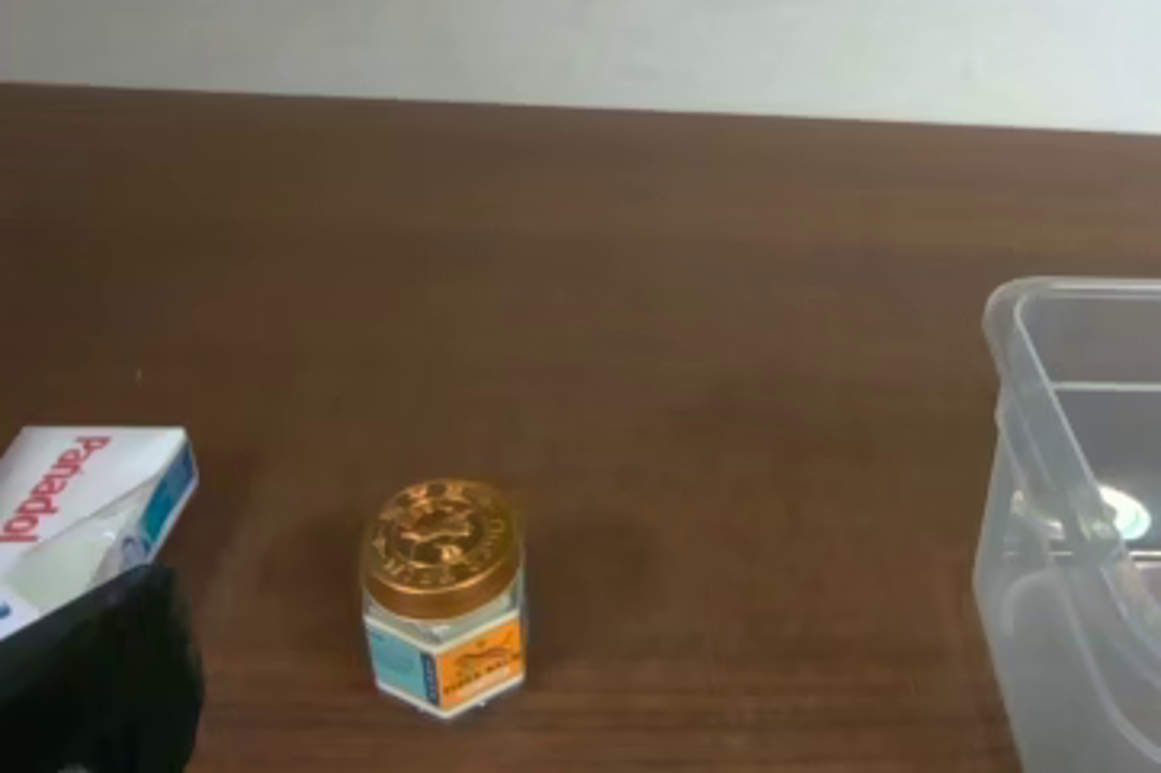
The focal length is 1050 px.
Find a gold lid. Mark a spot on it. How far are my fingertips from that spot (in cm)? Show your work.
Where the fingertips would meet: at (702, 618), depth ≈ 9.5 cm
Gold lid: at (444, 530), depth ≈ 26.2 cm
Forward = object depth - fingertip depth = 26.2 - 9.5 = 16.7 cm
Right of the fingertips ≈ -6.7 cm
Down from the fingertips ≈ 3.7 cm
Distance = √(forward² + right² + down²) = √(16.7² + (-6.7)² + 3.7²) = 18.4 cm
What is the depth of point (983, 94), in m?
0.63
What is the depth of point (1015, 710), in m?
0.28
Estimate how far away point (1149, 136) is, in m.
0.63
